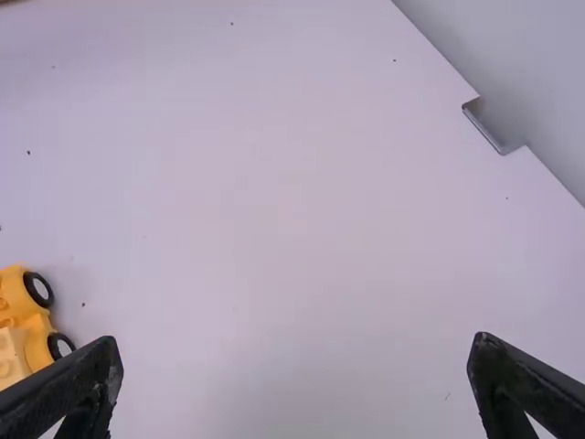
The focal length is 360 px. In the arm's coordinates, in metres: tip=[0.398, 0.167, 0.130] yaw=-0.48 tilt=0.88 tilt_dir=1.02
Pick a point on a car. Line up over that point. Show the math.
Car: pixel (29, 315)
Going straight down, the gripper lands at: (278, 374)
Error right in the picture: about -0.162 m
Error up in the picture: about 0.034 m
Picture right, in the arm's axes = (cos(yaw), sin(yaw)) = (cos(-0.48), sin(-0.48)) = (0.887, -0.462)
Picture up, in the arm's axes = (-sin(yaw), cos(yaw)) = (0.462, 0.887)
Move = error right * picture right + error up * picture up = -0.162 * (0.887, -0.462) + 0.034 * (0.462, 0.887) = (-0.128, 0.105) m
Target = tip + move = (0.398, 0.167) + (-0.128, 0.105) = (0.270, 0.272) m
Length of the move = sqrt((-0.128)^2 + 0.105^2) = 0.166 m
Lined up already (within 0.02 m)? 0.166 >= 0.02, so no
